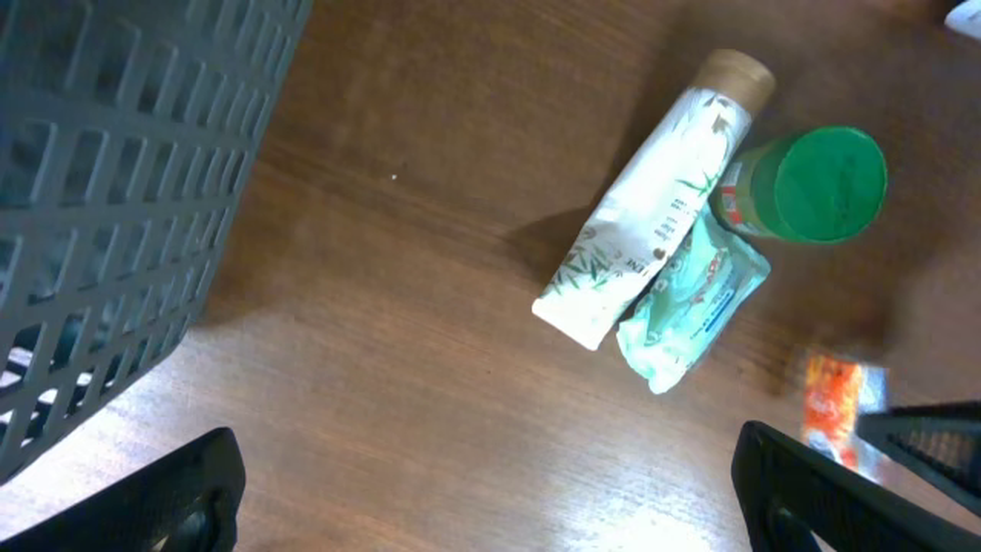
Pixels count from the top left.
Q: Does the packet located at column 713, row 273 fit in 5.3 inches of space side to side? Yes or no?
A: yes
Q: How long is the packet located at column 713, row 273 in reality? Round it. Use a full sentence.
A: Based on the photo, the length of the packet located at column 713, row 273 is estimated at 5 inches.
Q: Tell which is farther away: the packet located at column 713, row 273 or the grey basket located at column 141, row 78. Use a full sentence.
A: Of the packet located at column 713, row 273 and the grey basket located at column 141, row 78, the one sitting further away is the packet.
